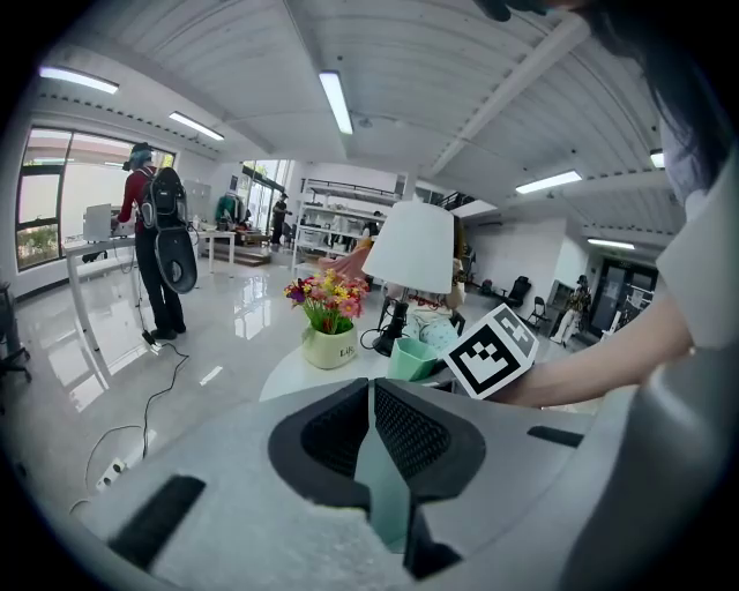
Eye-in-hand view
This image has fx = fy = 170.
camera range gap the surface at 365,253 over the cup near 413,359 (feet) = 6
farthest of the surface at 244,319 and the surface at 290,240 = surface at 290,240
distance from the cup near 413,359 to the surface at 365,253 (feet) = 6
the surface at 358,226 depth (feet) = 11
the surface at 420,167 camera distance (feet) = 11
